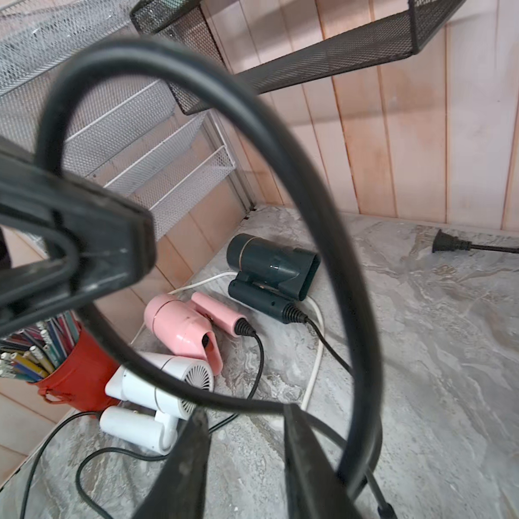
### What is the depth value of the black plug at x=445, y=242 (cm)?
37.7 cm

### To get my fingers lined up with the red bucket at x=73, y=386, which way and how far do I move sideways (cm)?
24.7 cm to the left

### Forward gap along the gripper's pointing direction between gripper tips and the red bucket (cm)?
22.3 cm

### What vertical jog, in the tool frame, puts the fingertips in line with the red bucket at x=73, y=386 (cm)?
24.7 cm down

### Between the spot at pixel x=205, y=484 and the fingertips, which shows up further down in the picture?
the spot at pixel x=205, y=484

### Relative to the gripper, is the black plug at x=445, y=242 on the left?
no

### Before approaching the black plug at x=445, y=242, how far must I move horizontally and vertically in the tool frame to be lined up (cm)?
25.3 cm to the right / 6.6 cm down

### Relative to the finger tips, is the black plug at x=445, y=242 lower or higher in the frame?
higher

